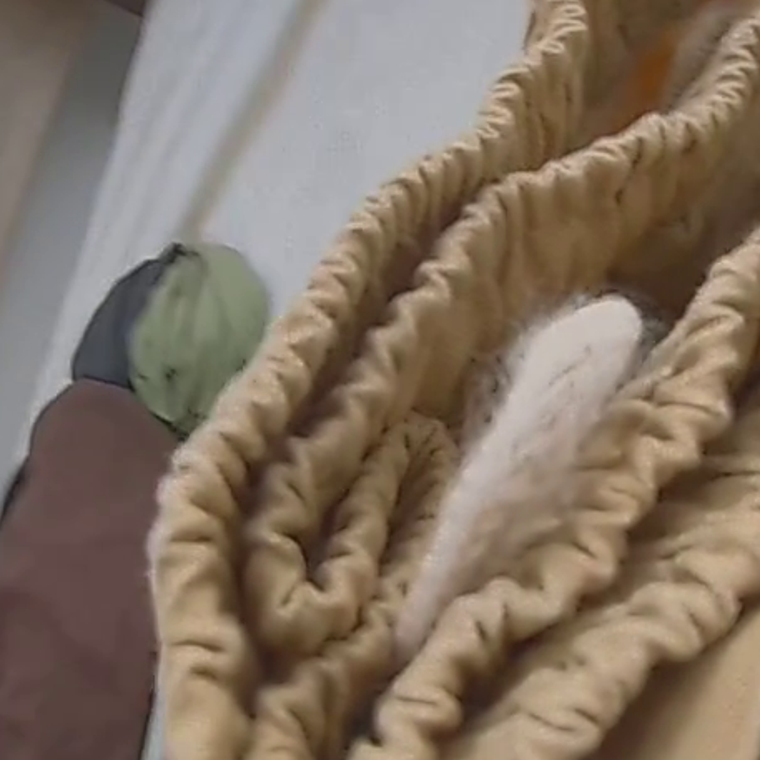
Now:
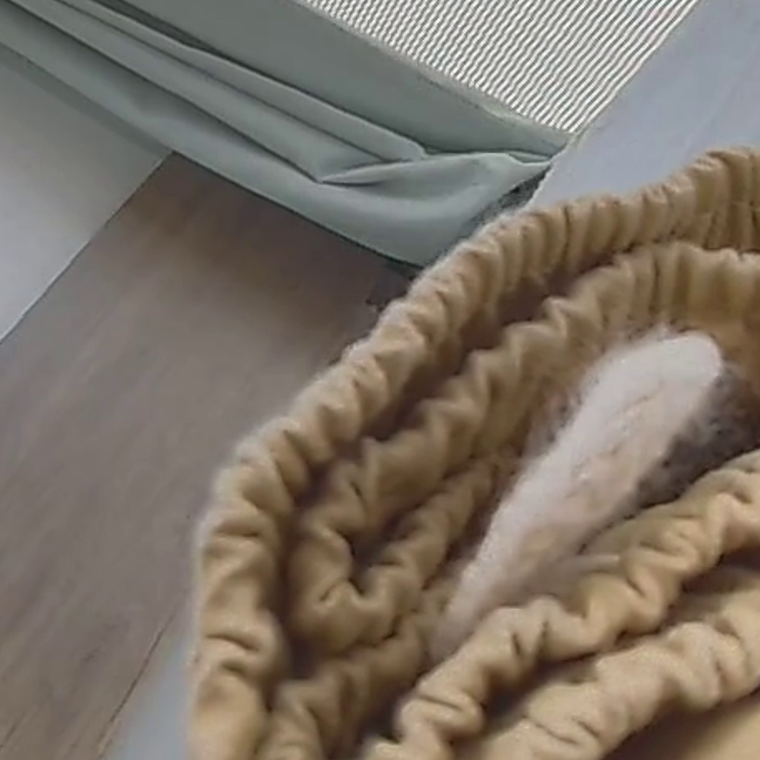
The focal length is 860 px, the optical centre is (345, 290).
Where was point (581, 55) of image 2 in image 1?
out of view
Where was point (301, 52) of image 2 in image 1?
out of view
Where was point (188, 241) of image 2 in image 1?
out of view
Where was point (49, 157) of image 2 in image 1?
out of view
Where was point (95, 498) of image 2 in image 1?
out of view
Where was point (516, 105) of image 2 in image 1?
out of view
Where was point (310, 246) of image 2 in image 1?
out of view
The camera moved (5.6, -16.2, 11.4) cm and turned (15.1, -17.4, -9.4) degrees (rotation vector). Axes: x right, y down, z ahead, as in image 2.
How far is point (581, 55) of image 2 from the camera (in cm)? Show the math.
Match in image 1: out of view, so can't triangulate
Depth by eye ≈ 111.4 cm
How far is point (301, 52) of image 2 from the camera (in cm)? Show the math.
Match in image 1: out of view, so can't triangulate
Depth by eye ≈ 117.1 cm
